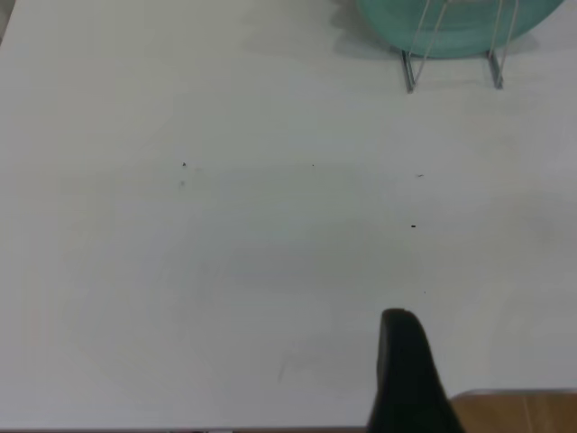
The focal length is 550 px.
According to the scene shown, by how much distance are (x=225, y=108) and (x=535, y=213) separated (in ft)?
0.971

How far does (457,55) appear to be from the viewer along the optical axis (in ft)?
1.796

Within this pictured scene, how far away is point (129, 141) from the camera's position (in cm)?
52.5

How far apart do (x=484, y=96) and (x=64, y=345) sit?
43.0 cm

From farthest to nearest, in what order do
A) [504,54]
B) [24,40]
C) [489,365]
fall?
[24,40], [504,54], [489,365]

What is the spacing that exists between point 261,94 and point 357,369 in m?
0.280

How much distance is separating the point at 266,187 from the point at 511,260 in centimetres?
21.5

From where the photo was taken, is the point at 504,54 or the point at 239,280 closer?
the point at 239,280

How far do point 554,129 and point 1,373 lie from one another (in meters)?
0.509

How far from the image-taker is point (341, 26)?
578 mm

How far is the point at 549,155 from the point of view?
1.618 feet

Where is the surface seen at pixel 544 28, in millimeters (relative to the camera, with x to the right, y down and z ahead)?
(252, -197, 563)

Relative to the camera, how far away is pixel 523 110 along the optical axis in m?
0.517

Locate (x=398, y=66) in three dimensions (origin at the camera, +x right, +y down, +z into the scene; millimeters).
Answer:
(102, -156, 550)

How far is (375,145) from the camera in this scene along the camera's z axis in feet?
1.667

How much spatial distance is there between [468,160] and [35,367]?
1.305 feet

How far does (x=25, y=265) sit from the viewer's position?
47.1 centimetres

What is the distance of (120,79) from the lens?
56.0cm

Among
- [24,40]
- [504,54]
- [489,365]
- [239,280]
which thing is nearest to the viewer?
[489,365]

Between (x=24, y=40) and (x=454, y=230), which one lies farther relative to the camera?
(x=24, y=40)

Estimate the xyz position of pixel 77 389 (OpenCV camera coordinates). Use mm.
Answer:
(-164, 125, 420)

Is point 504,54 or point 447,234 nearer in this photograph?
point 447,234

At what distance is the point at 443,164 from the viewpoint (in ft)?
1.624
